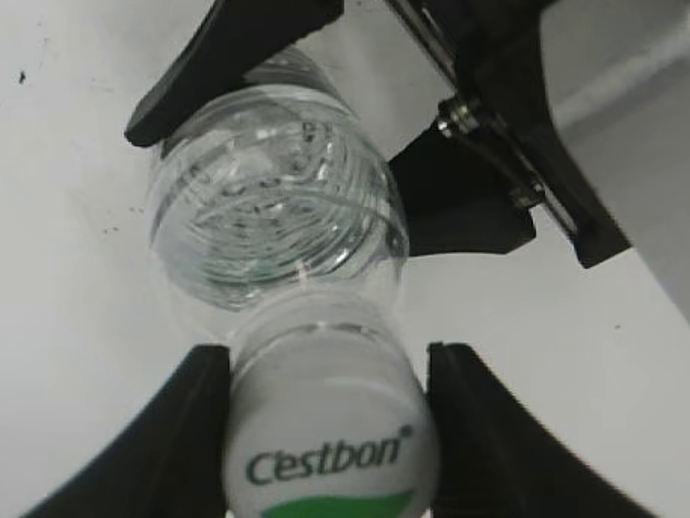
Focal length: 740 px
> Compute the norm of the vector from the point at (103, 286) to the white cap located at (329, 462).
20 cm
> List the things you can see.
a clear bottle, a white cap, black gripper fingers, a pale surface
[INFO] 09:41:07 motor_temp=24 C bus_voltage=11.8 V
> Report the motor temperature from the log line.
24 C
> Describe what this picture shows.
A clear plastic bottle with a white C'estbon cap is seen from its cap end among black gripper parts, over a pale surface.
